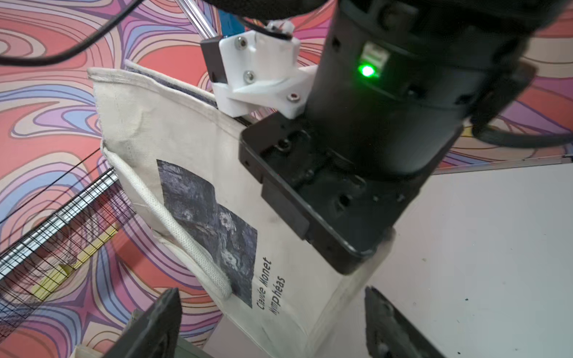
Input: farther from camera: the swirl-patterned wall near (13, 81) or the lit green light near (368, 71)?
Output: swirl-patterned wall
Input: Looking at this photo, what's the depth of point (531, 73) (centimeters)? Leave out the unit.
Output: 7.3
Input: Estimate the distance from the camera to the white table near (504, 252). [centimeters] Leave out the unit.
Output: 40.6
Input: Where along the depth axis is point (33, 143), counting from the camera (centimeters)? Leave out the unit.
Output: 48.4
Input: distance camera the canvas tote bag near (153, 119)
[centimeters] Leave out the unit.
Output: 21.6
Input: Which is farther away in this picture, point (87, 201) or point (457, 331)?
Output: point (87, 201)
